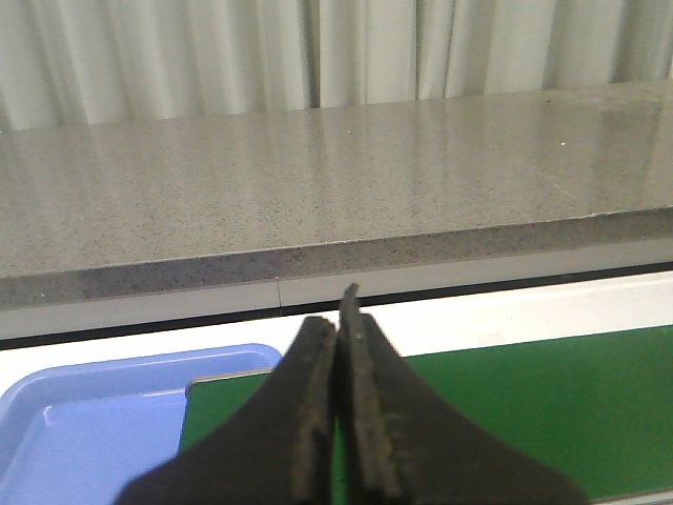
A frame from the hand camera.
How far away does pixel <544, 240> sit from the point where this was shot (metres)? Somewhere near 0.617m.
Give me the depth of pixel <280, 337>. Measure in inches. Estimated at 22.7in.
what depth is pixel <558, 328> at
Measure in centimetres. Maybe 58.0cm.
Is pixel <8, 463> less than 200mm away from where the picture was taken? No
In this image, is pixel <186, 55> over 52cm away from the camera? Yes
